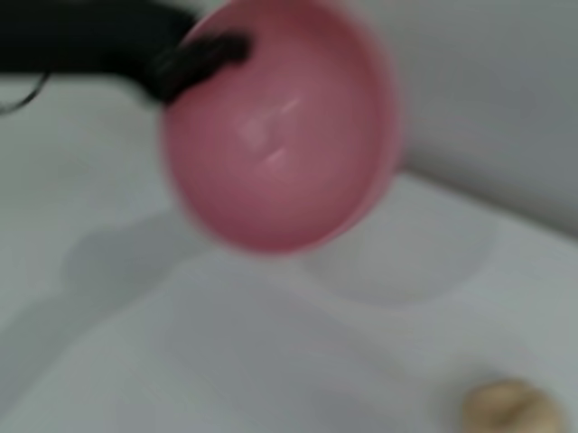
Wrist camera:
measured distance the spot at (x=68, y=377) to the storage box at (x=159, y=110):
Can't see any storage box
